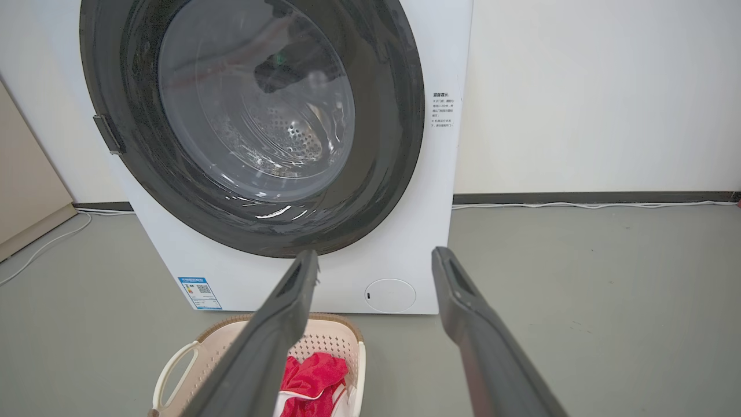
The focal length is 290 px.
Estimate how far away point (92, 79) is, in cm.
41.2
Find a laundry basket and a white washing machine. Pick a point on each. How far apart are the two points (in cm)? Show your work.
Laundry basket: at (333, 336), depth ≈ 56.7 cm
White washing machine: at (279, 103), depth ≈ 47.8 cm
Gap in the image plane ≈ 43.2 cm
Depth gap = 56.7 − 47.8 = 8.9 cm
Straight-line distance = √(gap in the image plane² + depth gap²) = √(43.2² + 8.9²) = 44.1 cm
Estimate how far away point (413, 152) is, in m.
0.425
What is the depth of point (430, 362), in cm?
59.3
